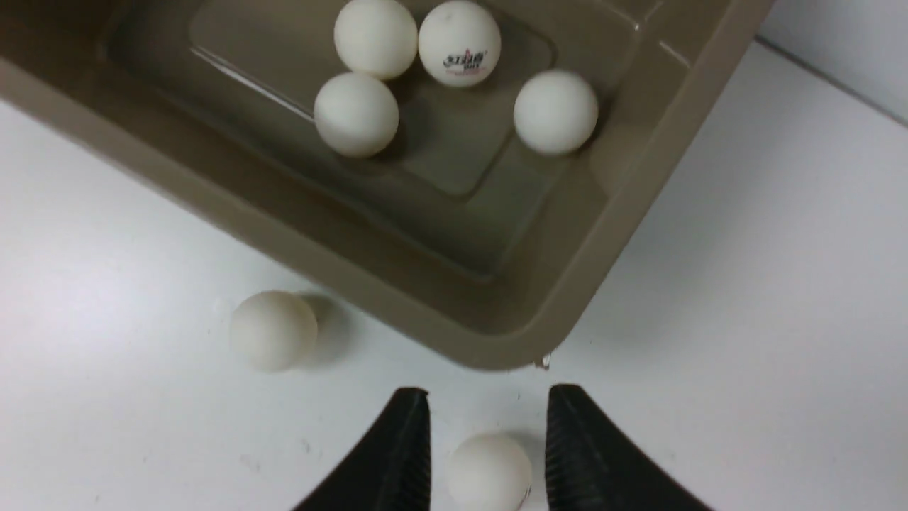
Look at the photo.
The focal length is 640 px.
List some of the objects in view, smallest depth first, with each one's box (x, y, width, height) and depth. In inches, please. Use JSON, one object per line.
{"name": "white ping pong ball", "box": [448, 434, 84, 77], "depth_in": 11.3}
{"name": "white ping pong ball", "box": [230, 291, 88, 81], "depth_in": 11.3}
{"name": "white ping pong ball", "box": [314, 72, 85, 86], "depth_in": 11.4}
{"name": "white ping pong ball", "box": [419, 0, 83, 87], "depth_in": 11.4}
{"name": "white ping pong ball", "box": [514, 70, 85, 86], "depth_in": 11.5}
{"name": "white ping pong ball", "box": [333, 0, 85, 80], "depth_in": 11.6}
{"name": "brown plastic bin", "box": [0, 0, 772, 369], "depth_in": 12.8}

